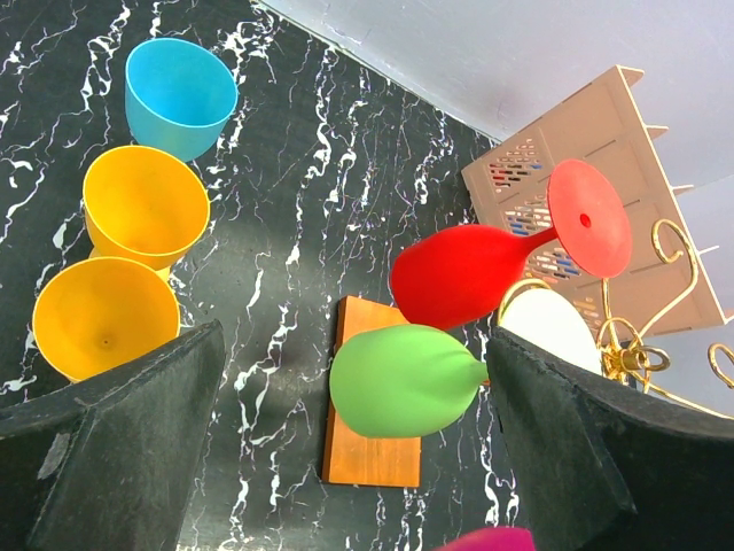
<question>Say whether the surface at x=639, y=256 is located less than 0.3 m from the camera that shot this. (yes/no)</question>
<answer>no</answer>
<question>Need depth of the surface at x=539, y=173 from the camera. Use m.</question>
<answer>0.636 m</answer>
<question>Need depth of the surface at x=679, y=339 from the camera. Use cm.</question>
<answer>84.1 cm</answer>
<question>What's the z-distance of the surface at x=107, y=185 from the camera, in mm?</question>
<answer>334 mm</answer>
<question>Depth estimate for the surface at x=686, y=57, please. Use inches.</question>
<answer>26.4 in</answer>
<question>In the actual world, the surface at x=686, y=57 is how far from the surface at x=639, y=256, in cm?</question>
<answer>36.4 cm</answer>
